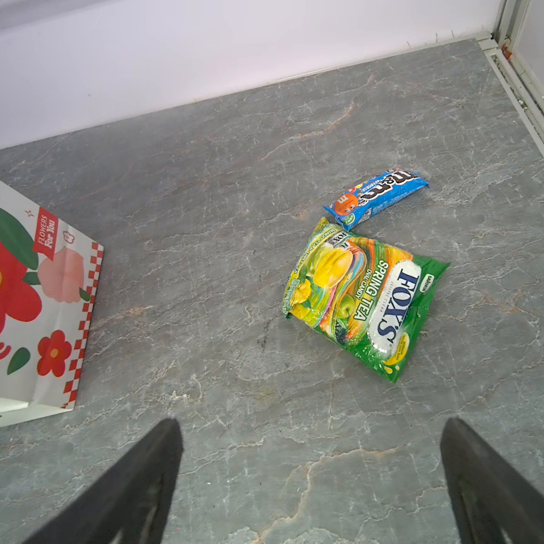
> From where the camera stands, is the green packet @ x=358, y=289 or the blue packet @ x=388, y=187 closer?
the green packet
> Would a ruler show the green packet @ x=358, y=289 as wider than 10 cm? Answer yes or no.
yes
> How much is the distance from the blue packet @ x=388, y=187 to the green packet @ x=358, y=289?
around 5.0 in
